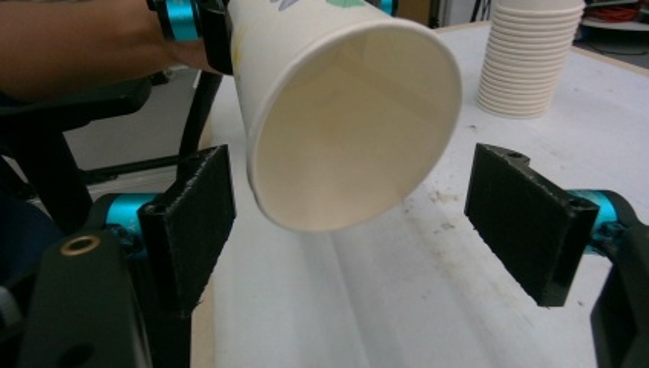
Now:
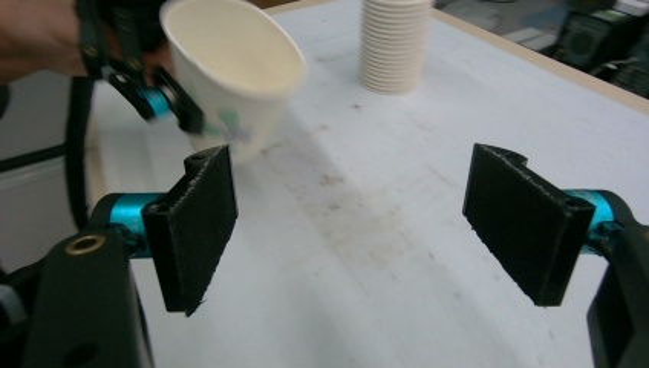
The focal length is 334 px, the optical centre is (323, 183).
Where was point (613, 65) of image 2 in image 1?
out of view
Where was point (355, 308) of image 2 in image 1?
[475, 349]
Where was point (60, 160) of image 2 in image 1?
[169, 169]
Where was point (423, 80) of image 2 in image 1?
[554, 107]
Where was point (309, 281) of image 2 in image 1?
[415, 304]
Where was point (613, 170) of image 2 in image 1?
out of view
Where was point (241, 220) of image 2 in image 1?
[339, 224]
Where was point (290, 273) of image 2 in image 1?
[391, 290]
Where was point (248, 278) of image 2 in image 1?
[343, 287]
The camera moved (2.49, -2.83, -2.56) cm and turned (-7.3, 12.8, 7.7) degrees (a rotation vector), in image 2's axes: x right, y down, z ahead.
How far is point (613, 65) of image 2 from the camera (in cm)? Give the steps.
Match in image 1: out of view, so can't triangulate
Depth ≈ 128.2 cm
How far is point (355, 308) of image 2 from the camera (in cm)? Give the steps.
Match in image 1: (475, 349)
Lens distortion: small
Without the rotation = (475, 349) rotated by (7.3, -12.8, -7.7) degrees = (403, 275)
Shift in x = 403 − 355 = 48 px
Pixels from centre = 403 − 323 = 80 px
Depth = (focal length × move right − pixels from centre × move ahead) / shift = (334 × 2.49 − 80 × (-2.56)) / 48 = (831.66 − (-204.8)) / 48 = 1036.46 / 48 = 21.6 cm
